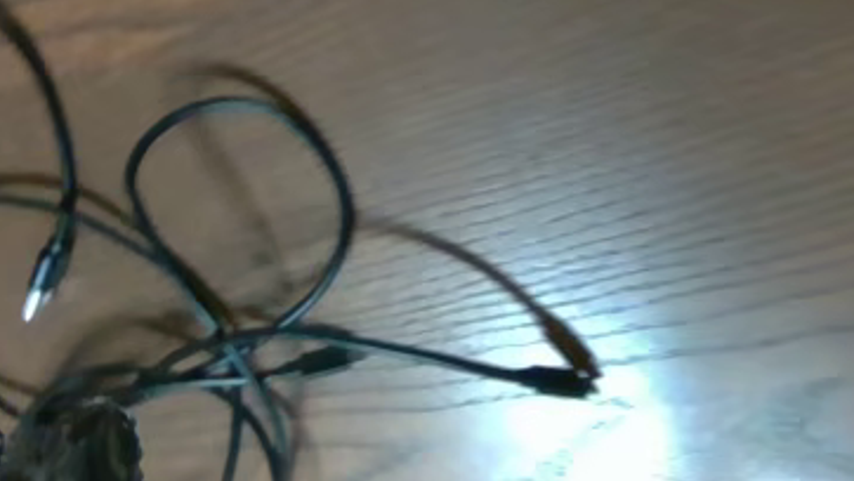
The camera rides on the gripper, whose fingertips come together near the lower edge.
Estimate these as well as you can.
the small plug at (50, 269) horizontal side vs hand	Left
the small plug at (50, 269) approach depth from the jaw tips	0.203 m
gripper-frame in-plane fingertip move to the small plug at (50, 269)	Left: 0.185 m, down: 0.090 m
